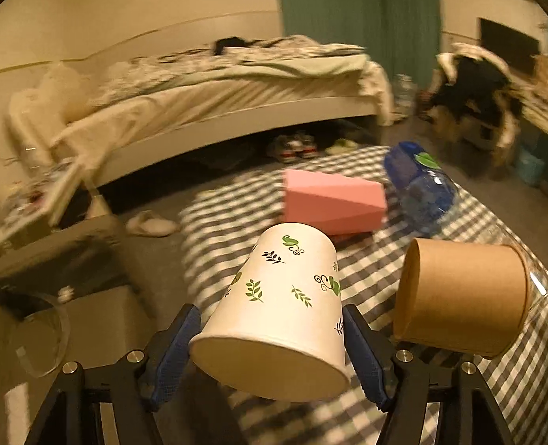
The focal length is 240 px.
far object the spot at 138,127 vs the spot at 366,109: The spot at 366,109.
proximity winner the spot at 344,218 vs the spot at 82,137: The spot at 344,218.
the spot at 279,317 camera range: 0.08 m.
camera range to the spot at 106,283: 0.49 m.
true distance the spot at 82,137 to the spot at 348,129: 1.72 m.
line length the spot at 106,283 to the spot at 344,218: 0.57 m.
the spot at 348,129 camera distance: 1.69 m.
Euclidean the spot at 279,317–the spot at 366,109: 1.60 m.
